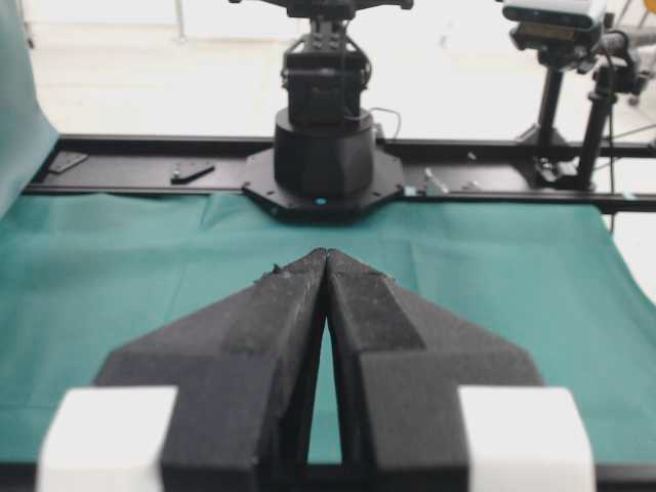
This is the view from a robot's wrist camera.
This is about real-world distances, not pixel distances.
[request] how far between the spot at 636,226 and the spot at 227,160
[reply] 50.8 centimeters
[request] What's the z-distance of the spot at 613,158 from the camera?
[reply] 85.2 centimeters
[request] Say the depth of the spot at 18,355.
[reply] 51.7 centimeters
